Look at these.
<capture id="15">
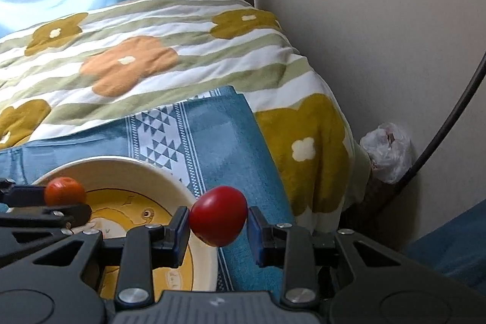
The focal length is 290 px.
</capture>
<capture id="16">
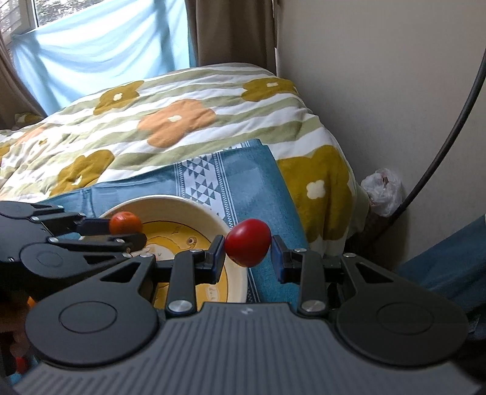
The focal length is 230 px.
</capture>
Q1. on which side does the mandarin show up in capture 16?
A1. Left.

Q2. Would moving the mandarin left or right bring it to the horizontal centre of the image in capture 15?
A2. Right.

